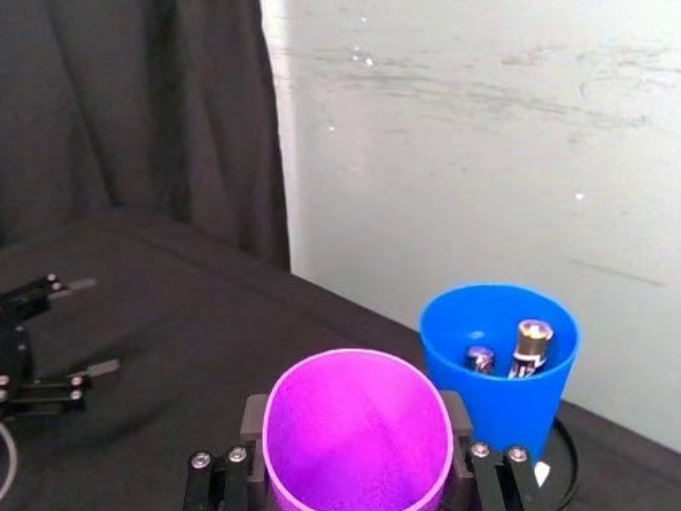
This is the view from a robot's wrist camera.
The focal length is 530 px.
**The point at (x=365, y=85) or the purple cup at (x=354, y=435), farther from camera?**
The point at (x=365, y=85)

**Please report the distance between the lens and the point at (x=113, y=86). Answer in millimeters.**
Approximately 748 mm

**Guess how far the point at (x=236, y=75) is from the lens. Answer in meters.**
Approximately 0.840 m

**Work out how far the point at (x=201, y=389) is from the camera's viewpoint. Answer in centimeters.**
Approximately 45.9 cm

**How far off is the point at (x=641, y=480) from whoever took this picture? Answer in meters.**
Approximately 0.361 m

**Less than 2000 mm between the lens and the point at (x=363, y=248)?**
Yes

